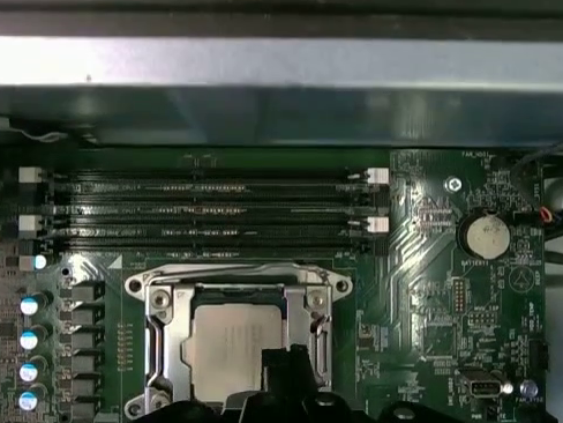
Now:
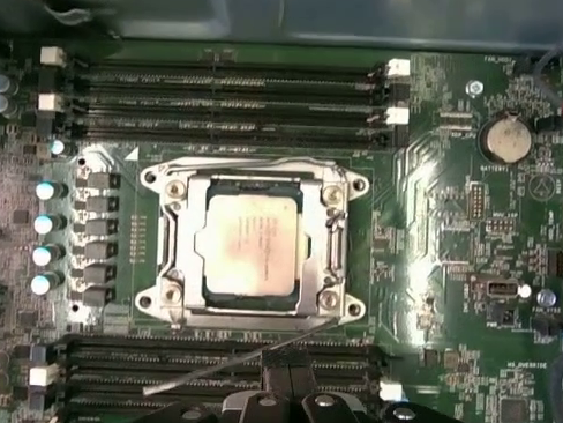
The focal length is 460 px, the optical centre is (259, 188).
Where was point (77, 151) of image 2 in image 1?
[61, 261]
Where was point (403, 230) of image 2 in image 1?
[386, 327]
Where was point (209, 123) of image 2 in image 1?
[191, 229]
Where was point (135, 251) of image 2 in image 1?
[122, 359]
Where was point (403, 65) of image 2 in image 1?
[382, 173]
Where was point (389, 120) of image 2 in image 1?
[370, 228]
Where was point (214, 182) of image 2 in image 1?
[198, 290]
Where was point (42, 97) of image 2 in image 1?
[22, 218]
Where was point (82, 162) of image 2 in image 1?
[66, 272]
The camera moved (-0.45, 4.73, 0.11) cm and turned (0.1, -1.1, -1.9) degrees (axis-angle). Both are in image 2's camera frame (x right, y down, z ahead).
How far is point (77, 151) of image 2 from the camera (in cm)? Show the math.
Match in image 1: (61, 261)
Lens distortion: small
Corrected for the turn = (61, 261) rotated by (-0.1, 1.1, 1.9) degrees = (69, 255)
Shift in y = 255 - 151 = 104 px
Pixels from centre = 255 - 188 = 67 px
Depth = (focal length * move down - pixels from centre * move ahead) / shift = (460 * 4.73 - 67 * 0.11) / 104 = (2175.8 - 7.37) / 104 = 2168.43 / 104 = 20.9 cm
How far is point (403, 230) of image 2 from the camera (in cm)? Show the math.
Match in image 1: (386, 327)
Lens distortion: small
Corrected for the turn = (386, 327) rotated by (-0.1, 1.1, 1.9) degrees = (391, 333)
Shift in y = 333 - 230 = 103 px
Pixels from centre = 333 - 188 = 145 px
Depth = (focal length * move down - pixels from centre * move ahead) / shift = (460 * 4.73 - 145 * 0.11) / 103 = (2175.8 - 15.95) / 103 = 2159.85 / 103 = 21.0 cm
